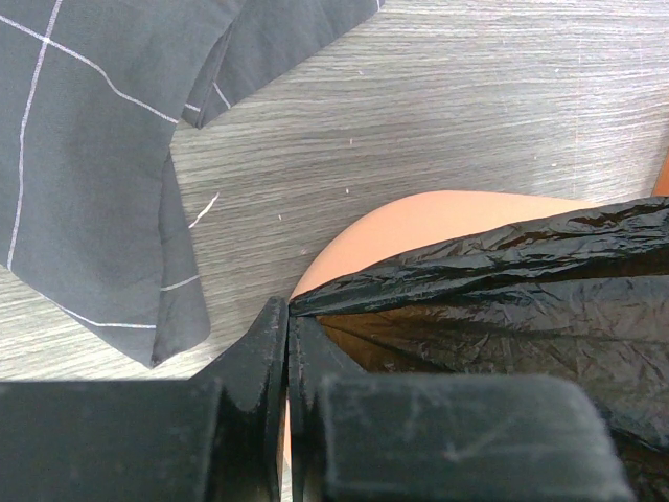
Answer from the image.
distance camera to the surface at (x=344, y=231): 0.256 m
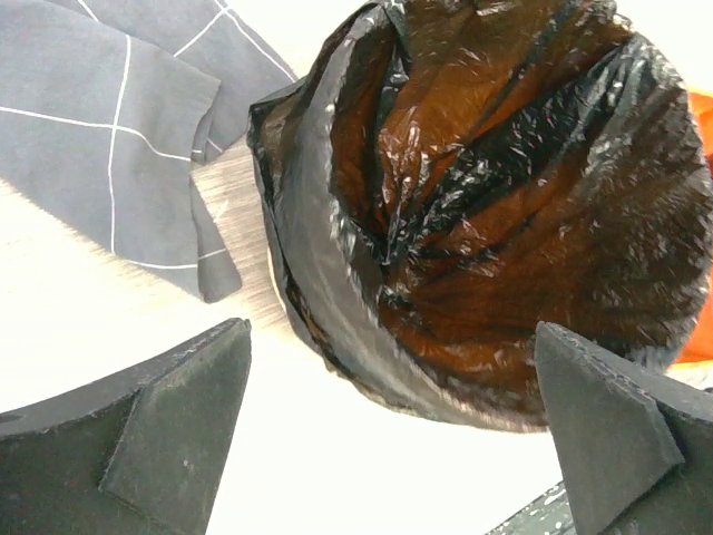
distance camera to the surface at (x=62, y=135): 0.373 m
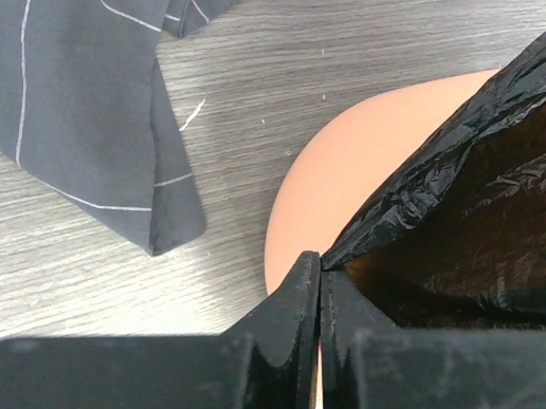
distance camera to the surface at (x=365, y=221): 0.120 m
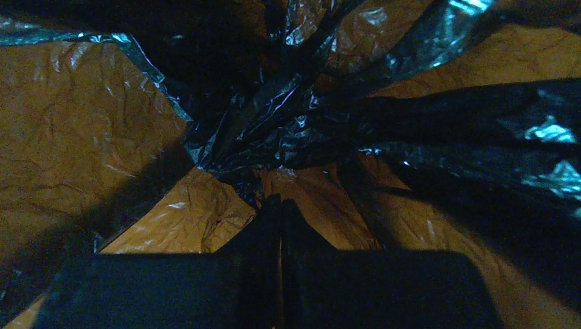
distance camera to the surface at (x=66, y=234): 0.077 m
